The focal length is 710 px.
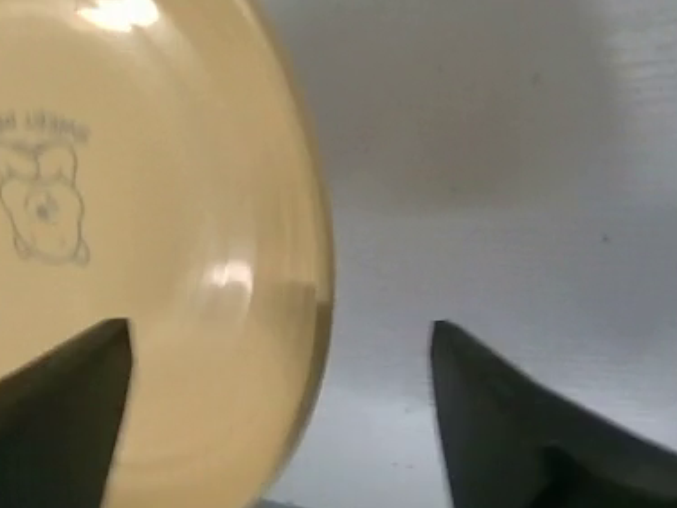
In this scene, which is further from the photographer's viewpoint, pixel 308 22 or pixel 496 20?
pixel 308 22

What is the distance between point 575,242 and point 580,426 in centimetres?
18.1

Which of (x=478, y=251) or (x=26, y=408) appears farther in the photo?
(x=478, y=251)

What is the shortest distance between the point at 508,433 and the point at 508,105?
0.195 meters

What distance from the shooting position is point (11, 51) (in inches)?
7.16

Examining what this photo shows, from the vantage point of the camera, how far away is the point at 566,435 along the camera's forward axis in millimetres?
87

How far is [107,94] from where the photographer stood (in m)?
0.173

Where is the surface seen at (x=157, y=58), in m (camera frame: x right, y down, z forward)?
(-0.042, -0.045, 0.161)

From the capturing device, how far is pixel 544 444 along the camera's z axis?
0.083 m

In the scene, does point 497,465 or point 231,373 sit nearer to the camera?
point 497,465

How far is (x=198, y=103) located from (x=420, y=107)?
14.0 cm

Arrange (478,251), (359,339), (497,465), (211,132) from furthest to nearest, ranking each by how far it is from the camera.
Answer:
(359,339)
(478,251)
(211,132)
(497,465)

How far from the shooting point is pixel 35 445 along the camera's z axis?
90 millimetres

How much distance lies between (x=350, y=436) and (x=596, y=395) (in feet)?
0.381

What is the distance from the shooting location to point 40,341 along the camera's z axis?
0.212m

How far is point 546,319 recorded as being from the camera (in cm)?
27.3

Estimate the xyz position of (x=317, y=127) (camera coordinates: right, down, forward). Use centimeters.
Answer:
(-0.9, -5.5, 30.7)

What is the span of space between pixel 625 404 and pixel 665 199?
7.7 cm

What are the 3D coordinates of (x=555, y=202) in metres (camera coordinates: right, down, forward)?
(0.079, -0.019, 0.263)

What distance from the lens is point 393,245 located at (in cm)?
30.0

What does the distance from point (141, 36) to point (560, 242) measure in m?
0.171

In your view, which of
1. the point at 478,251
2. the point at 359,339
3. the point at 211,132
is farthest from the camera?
the point at 359,339

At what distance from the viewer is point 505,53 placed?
26.0 cm
